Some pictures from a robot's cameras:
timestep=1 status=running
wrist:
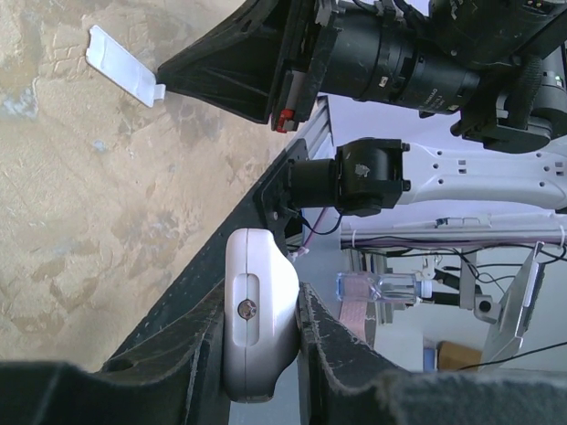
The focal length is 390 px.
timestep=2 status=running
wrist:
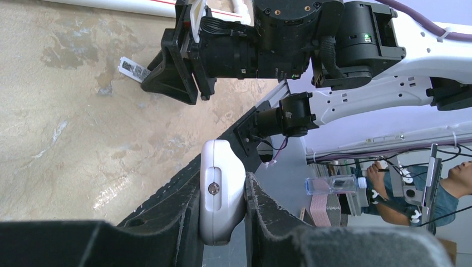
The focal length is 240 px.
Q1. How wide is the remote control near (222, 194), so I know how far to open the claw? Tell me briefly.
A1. The remote control near (222, 194) has a width of 2.0cm.

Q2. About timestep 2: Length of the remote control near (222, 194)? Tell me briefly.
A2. At full length, the remote control near (222, 194) measures close to 4.8cm.

